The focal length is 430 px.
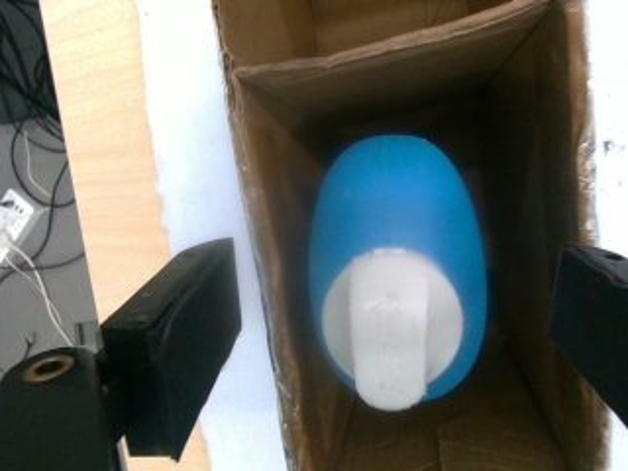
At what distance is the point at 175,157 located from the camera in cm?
31.5

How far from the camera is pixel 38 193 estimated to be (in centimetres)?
110.3

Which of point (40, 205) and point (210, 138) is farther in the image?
point (40, 205)

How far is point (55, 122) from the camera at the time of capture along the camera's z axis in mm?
1063

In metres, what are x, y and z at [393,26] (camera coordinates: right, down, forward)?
(0.050, -0.130, 0.262)

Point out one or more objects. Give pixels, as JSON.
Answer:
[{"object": "blue bottle", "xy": [397, 252]}]

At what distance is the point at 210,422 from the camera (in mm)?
341

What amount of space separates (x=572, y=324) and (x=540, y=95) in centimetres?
8.7

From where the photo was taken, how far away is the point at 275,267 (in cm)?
13.8

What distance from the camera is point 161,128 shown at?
314 mm

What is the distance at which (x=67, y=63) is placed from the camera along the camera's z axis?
1.104 feet

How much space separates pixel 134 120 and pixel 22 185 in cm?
97.5

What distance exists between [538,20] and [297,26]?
0.419 ft

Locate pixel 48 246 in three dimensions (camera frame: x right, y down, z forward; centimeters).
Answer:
(-65.8, 2.7, 111.7)

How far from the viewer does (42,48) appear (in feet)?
3.308

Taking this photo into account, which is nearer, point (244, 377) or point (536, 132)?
point (536, 132)

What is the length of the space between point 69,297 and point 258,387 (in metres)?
0.978

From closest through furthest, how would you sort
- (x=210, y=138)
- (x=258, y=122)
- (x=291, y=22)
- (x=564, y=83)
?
(x=564, y=83), (x=258, y=122), (x=291, y=22), (x=210, y=138)
